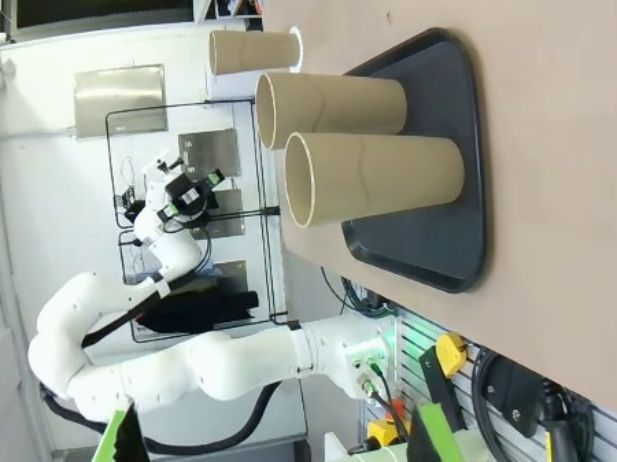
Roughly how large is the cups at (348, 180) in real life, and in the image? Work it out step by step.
Physical size ≈ 17.5 cm
Opposite edges: (284, 180), (464, 180)
Apparent size = 464 - 284 = 180 px
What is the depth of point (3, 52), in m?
3.842
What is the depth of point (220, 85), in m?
4.091
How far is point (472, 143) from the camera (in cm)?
41.9
